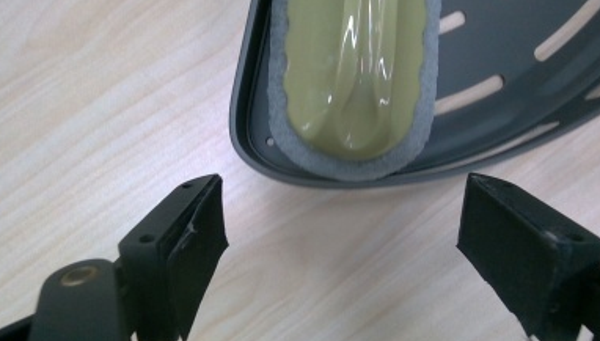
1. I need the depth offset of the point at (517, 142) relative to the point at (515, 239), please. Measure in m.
By about 0.107 m.
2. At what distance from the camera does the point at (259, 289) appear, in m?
Looks like 0.190 m.
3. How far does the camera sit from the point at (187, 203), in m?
Approximately 0.081 m.
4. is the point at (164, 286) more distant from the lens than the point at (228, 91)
No
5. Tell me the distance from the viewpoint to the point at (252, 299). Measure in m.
The point at (252, 299) sits about 0.191 m away.
